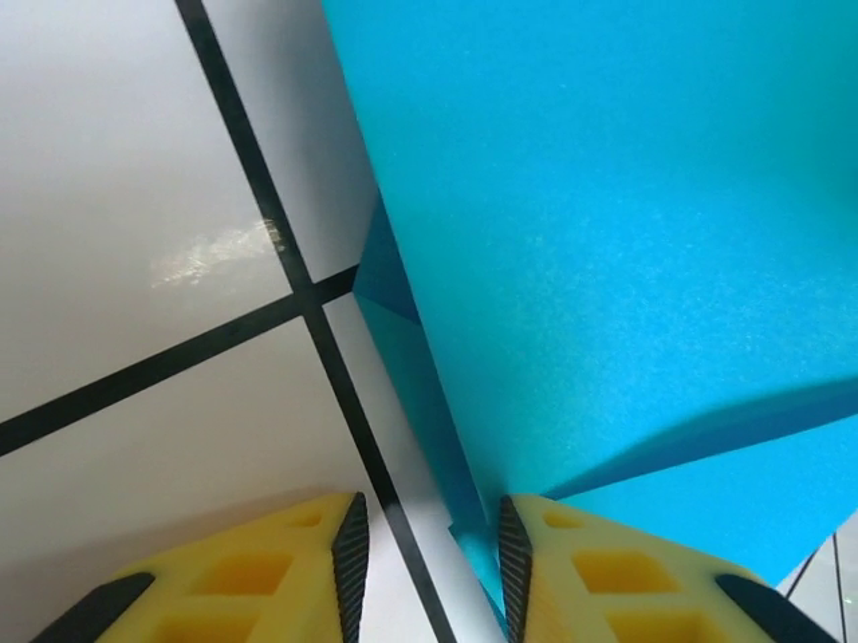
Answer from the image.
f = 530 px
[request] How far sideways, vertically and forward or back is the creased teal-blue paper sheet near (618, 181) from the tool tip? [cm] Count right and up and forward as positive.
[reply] [2.8, 5.6, 1.5]
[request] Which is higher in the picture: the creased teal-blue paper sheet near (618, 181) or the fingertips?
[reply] the creased teal-blue paper sheet near (618, 181)
